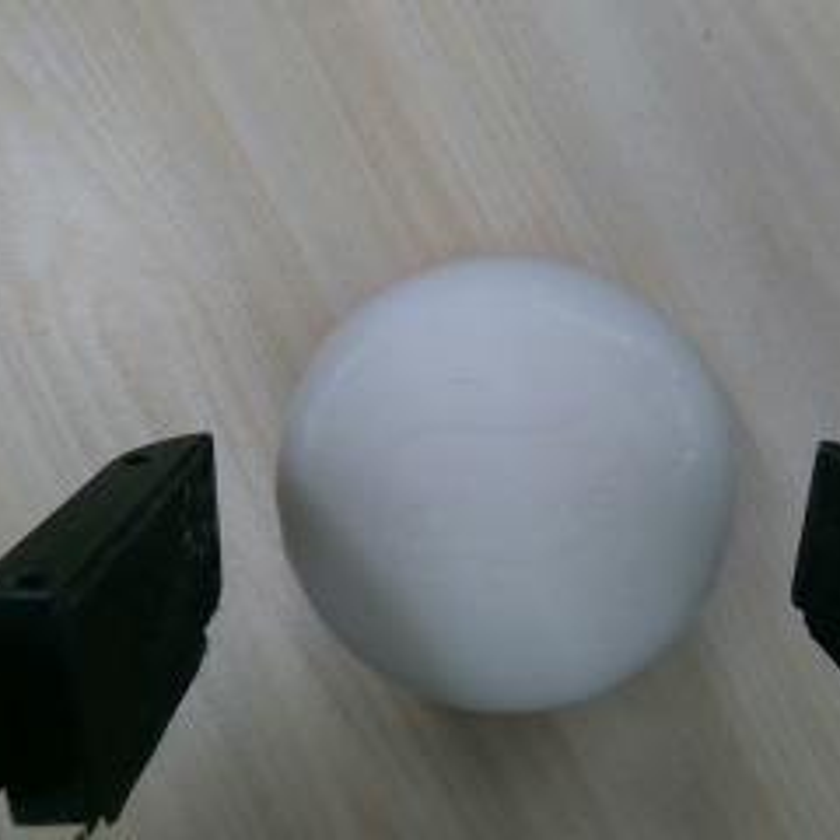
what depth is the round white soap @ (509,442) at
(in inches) about 4.1 in
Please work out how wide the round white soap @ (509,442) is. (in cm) about 6.4 cm
